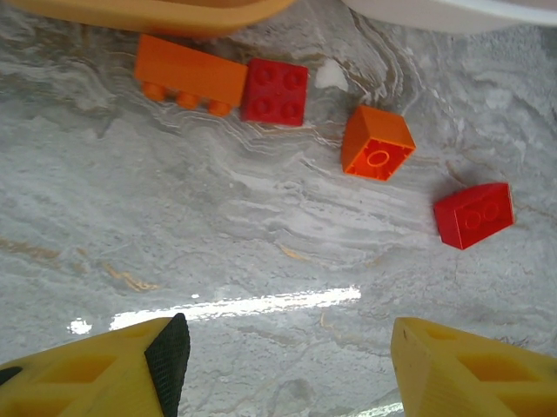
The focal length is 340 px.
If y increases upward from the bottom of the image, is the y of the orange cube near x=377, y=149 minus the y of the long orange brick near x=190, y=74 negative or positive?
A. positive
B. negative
B.
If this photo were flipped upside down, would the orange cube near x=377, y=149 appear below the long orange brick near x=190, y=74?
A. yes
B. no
B.
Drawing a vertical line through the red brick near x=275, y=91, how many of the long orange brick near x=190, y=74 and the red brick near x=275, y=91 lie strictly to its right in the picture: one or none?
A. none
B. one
A.
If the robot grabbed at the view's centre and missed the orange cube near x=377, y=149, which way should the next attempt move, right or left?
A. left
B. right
B.
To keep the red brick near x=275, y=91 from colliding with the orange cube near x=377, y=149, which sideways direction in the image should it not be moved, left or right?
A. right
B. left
A.
